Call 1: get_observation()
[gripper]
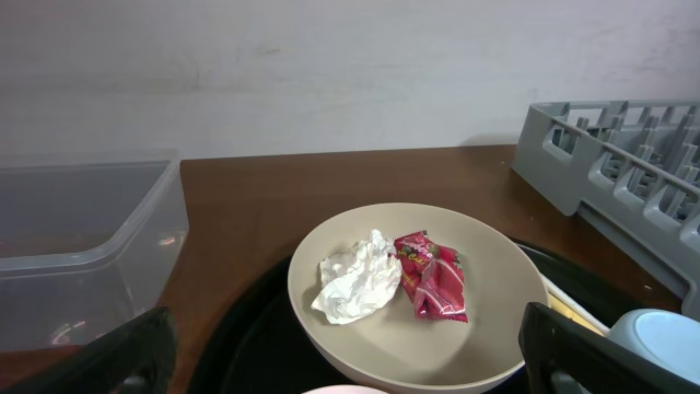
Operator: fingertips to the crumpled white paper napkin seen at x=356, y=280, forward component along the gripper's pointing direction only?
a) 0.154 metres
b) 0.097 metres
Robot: a
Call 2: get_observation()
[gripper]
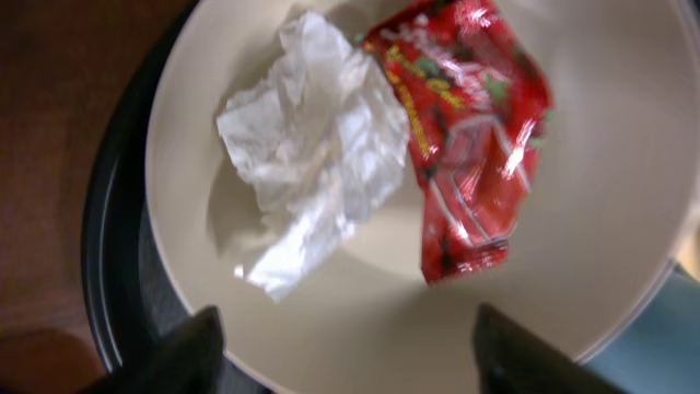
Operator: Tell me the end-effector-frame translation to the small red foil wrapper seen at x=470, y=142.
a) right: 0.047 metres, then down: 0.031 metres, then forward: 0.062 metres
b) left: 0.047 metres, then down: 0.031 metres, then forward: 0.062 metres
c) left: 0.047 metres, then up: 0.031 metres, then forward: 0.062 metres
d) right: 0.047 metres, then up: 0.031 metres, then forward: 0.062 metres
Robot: d
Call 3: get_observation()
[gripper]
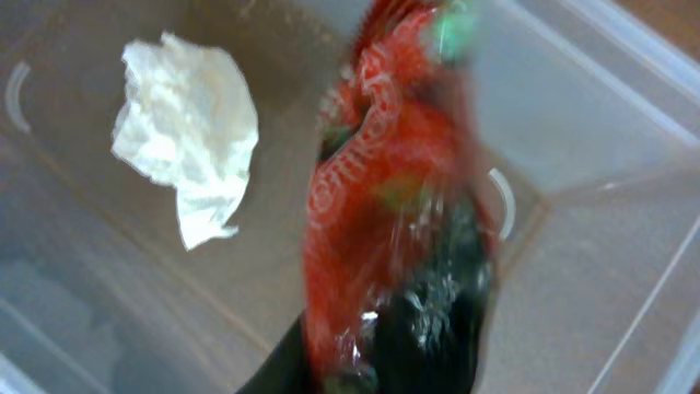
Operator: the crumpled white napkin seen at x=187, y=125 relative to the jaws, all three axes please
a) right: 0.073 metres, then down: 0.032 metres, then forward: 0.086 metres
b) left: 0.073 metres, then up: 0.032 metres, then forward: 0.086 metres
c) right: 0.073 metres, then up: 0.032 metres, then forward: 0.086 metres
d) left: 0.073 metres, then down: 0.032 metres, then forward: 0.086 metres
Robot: b
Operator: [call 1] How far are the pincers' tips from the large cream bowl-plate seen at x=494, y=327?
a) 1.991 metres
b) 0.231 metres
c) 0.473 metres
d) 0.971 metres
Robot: b
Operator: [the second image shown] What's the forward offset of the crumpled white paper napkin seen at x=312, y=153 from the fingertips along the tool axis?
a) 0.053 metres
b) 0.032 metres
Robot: a
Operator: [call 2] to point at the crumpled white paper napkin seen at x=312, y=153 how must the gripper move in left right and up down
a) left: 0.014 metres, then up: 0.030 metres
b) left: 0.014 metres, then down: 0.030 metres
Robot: a
